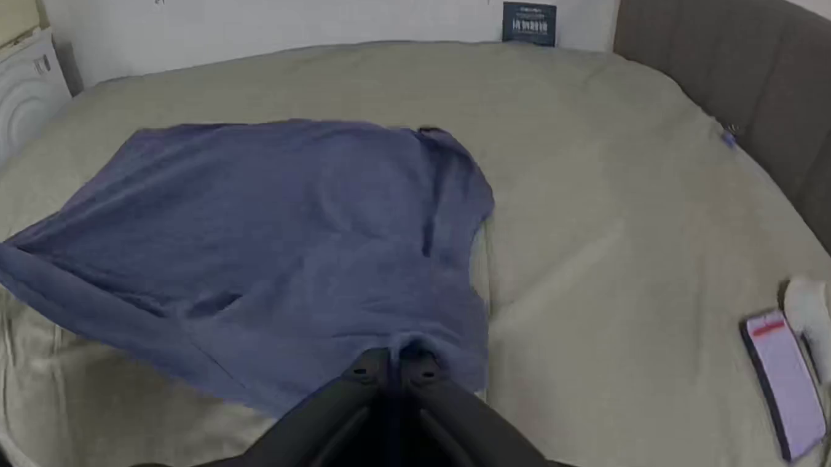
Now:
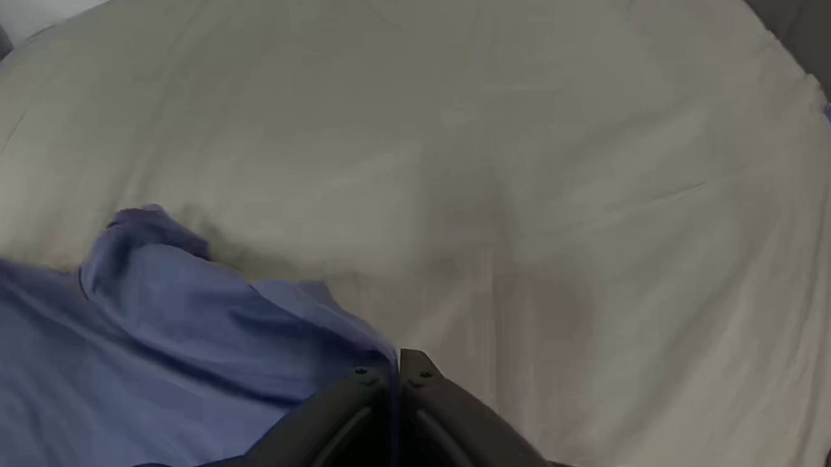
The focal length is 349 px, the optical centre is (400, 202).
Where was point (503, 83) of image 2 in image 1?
[487, 135]
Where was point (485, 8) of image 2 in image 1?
[482, 99]
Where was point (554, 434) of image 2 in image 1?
[511, 259]
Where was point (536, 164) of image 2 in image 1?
[501, 166]
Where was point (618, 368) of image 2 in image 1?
[542, 237]
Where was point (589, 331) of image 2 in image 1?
[526, 223]
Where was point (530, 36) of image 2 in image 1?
[505, 114]
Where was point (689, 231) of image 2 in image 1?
[584, 191]
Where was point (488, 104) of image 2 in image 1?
[479, 143]
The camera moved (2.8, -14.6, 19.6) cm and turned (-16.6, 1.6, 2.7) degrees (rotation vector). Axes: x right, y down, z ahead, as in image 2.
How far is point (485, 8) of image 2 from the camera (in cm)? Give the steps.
In image 1: (482, 99)
Lens distortion: too large to triangulate
Depth by eye ≈ 31.2 cm
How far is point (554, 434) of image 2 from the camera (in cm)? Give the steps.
In image 1: (511, 259)
Lens distortion: too large to triangulate
Depth by eye ≈ 12.3 cm
